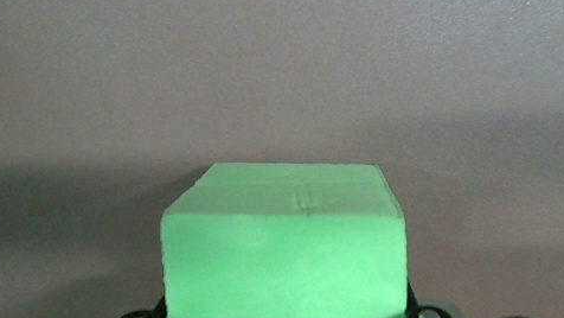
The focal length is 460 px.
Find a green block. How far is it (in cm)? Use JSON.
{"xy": [283, 255], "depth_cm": 10.5}
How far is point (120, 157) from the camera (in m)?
0.179
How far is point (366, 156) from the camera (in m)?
0.182
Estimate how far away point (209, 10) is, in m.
0.177
